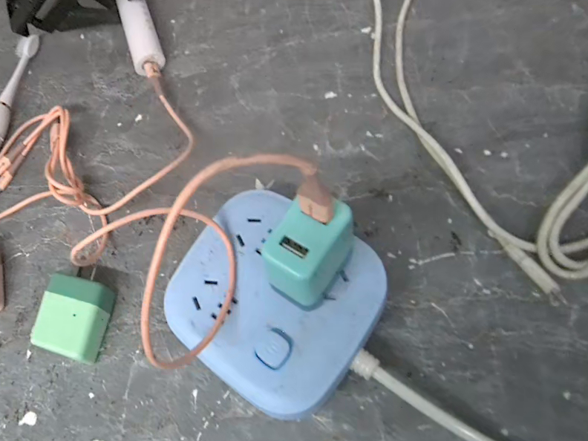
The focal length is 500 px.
Quick check: how far is the blue power strip located at [280, 363] from the white toothbrush located at [139, 30]? approx 0.258 m
Is the green plug located at [74, 316] more distant from the camera than 0.15 m? Yes.
If I drew a straight line from the green plug located at [74, 316] to the point at [266, 392], how long would it be? Somewhere around 0.119 m.
Less than 0.22 m between the lens and the white toothbrush located at [139, 30]? No.
What's the depth to the teal plug located at [305, 246]? The camera is 0.236 m from the teal plug located at [305, 246].
The blue power strip located at [280, 363] is how far from the camera? Roughly 0.261 m from the viewpoint.
What distance separates the point at [514, 139] from the camera? 0.335 m, roughly.
